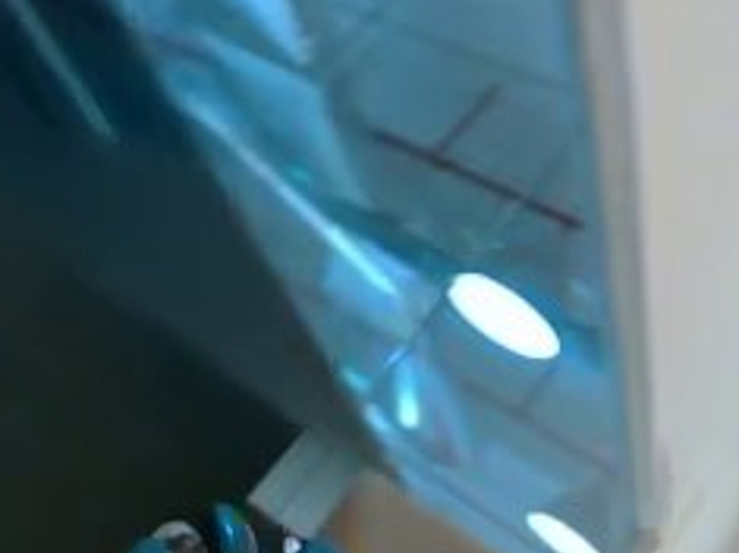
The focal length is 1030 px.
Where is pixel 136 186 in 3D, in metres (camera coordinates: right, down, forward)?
(-0.230, -0.088, 0.982)

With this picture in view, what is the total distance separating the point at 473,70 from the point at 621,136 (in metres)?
0.147

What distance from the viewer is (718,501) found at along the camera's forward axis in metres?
1.934

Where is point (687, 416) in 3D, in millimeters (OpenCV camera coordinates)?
(435, 193, 1500)

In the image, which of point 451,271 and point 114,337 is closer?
point 114,337

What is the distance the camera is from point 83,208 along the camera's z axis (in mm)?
937

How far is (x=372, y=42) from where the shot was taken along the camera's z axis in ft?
3.239

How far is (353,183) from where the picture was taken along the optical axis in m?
1.198

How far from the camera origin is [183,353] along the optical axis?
1.116 metres

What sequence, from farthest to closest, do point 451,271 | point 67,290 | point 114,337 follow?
1. point 451,271
2. point 114,337
3. point 67,290

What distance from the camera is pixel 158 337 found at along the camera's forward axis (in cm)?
107.6

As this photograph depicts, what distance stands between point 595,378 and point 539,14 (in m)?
0.614

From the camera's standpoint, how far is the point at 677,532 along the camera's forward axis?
5.980ft

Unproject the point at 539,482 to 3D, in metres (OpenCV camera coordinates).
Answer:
(0.268, 0.333, 1.724)

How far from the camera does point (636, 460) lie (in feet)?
4.943

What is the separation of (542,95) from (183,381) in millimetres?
494

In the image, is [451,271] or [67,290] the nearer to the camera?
[67,290]

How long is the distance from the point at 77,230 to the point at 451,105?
0.385 metres

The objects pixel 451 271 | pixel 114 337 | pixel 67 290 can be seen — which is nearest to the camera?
pixel 67 290

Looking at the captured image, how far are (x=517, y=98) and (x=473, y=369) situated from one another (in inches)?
23.23

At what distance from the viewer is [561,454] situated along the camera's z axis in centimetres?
160.0

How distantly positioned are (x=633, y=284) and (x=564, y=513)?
749 millimetres
